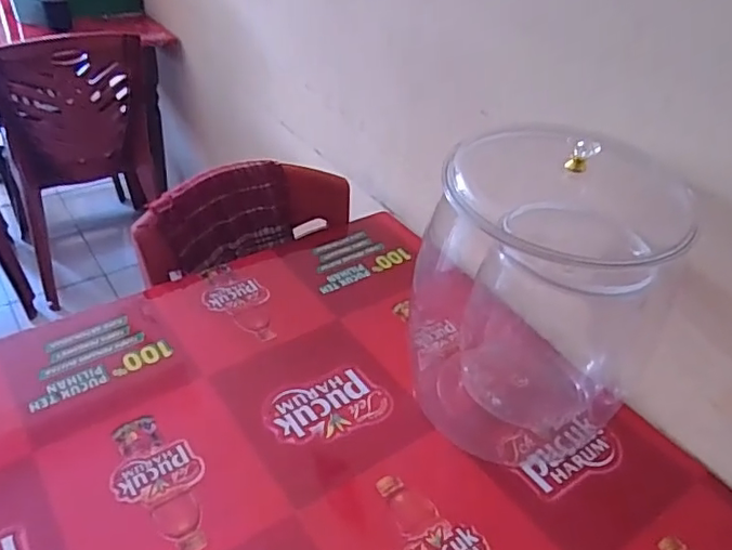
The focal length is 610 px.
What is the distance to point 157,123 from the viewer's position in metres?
1.989

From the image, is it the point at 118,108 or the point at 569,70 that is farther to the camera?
the point at 118,108

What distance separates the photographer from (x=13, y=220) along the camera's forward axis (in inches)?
86.79

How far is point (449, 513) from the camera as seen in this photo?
2.312 feet

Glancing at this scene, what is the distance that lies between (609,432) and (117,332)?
690mm

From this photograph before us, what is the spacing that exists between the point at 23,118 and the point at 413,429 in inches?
55.78

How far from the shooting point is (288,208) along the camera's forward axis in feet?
3.658

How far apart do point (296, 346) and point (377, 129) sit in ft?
1.529

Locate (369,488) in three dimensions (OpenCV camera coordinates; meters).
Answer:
(0.004, 0.251, 0.720)

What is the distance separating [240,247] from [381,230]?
0.261 m

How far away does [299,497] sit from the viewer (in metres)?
0.703

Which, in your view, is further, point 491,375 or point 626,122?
point 491,375

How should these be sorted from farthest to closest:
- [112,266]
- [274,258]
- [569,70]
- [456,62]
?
[112,266] → [274,258] → [456,62] → [569,70]

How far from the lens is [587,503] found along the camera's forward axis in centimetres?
72.7

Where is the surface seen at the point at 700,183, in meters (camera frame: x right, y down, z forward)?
(0.375, -0.103, 0.689)

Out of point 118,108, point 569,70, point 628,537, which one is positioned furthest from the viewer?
point 118,108

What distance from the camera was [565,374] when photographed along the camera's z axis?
2.892 feet

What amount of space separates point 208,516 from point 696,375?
608 millimetres

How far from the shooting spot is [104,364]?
0.836m

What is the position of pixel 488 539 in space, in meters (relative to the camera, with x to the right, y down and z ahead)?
(0.137, 0.294, 0.683)

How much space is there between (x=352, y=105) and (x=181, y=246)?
42.9 centimetres

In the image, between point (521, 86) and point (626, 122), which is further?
point (521, 86)

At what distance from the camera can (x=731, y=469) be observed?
0.755m
